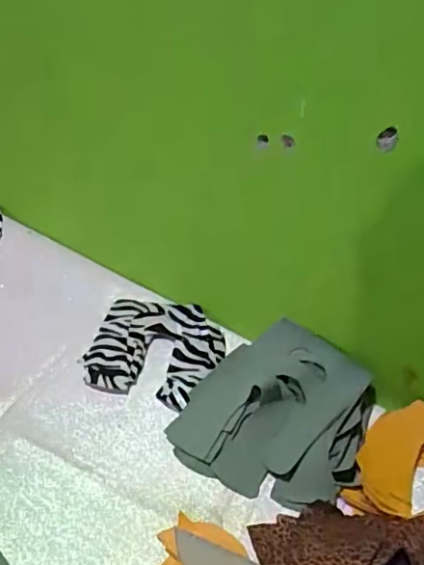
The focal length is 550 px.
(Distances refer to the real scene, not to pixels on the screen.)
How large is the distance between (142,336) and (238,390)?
147 millimetres

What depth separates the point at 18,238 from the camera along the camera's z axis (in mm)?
807

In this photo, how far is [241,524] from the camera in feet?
1.772

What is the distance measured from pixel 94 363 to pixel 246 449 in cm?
20.7

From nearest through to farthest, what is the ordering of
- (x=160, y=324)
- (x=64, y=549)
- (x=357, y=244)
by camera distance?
(x=64, y=549) → (x=357, y=244) → (x=160, y=324)

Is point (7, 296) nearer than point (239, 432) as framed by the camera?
No

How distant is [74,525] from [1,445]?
4.89 inches

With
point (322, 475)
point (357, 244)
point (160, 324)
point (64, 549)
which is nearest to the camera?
point (64, 549)

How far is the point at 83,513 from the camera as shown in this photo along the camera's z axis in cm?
52.4

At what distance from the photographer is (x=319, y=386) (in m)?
0.637

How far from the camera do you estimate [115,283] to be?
2.485 feet

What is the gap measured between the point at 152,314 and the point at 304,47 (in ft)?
1.339

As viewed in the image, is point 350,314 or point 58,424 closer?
point 58,424

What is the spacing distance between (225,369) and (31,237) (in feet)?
1.212

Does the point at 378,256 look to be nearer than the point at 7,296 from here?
Yes

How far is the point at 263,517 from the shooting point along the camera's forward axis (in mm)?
552

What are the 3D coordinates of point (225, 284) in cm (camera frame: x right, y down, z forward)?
(1.8, 0.5, 78.9)

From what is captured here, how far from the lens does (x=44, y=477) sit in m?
0.544

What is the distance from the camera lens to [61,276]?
763 mm

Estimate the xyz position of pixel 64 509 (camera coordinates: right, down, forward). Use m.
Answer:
(-0.150, 0.231, 0.525)

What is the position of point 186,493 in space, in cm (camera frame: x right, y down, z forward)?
(-2.6, 22.3, 55.9)

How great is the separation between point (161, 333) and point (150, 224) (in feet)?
0.454

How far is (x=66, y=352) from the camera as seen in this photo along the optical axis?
66.5cm
